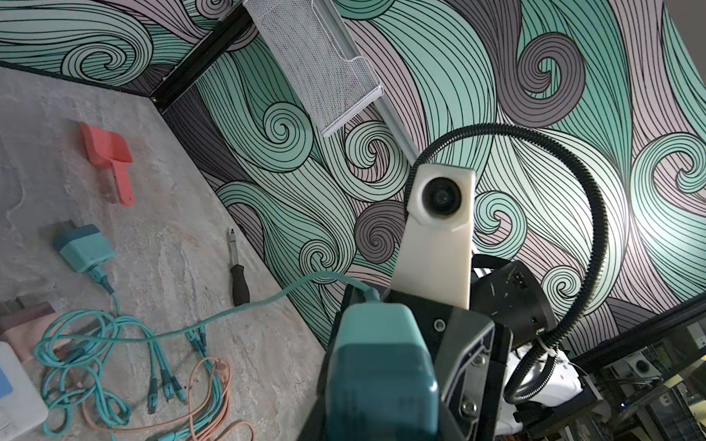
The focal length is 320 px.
is the plug located at [381, 382] behind the surface at [331, 82] depth-wise
Return a boolean.
Answer: False
I need to know which is nearer the camera, the surface at [324, 21] or the surface at [49, 127]. Answer in a sentence.
Answer: The surface at [49, 127] is closest.
Please report the distance between the lens and the surface at [463, 190]. (Unit: cm) Tell me briefly.
Answer: Around 17.7cm.
Quick one: depth of the surface at [351, 363]? (Unit: cm) Tell me briefly.
Answer: Roughly 7.7cm.
What is the true 3D distance from the surface at [49, 127] to the plug located at [381, 382]? (Unit: cm) Tell me briefly.
Answer: Roughly 63.2cm in a straight line.
Between the surface at [331, 82] and the surface at [324, 21], how far is it? (Unit: cm) Answer in a sentence.
Answer: They're about 10.6cm apart.
Find the real distance, not the image one, between the surface at [577, 56] and the surface at [608, 340]. (Unit: cm) Answer in a sentence.
Answer: They're about 59.2cm apart.
